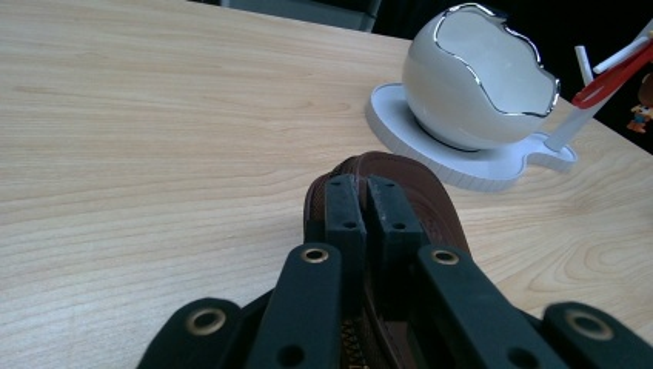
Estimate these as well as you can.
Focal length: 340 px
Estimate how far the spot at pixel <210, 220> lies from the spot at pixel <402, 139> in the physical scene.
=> 18 centimeters
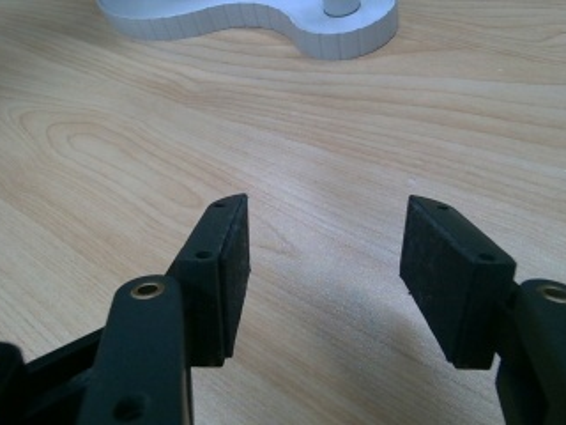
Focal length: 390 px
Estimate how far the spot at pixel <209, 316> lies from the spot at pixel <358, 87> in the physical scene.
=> 15 centimeters
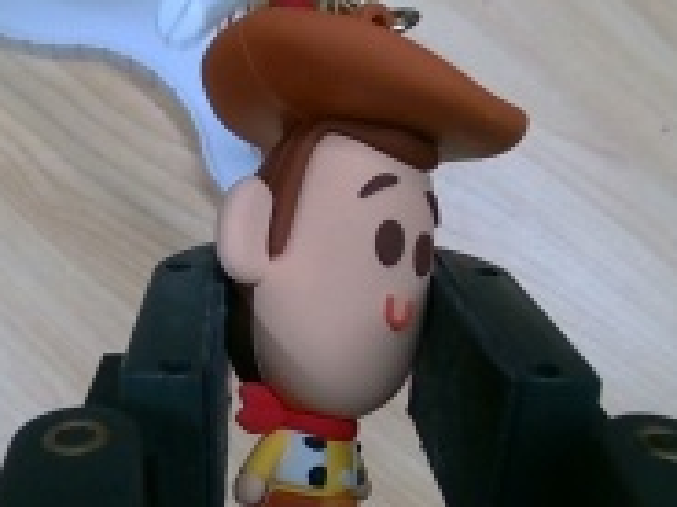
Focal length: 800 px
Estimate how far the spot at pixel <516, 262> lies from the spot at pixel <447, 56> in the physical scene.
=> 9 centimeters
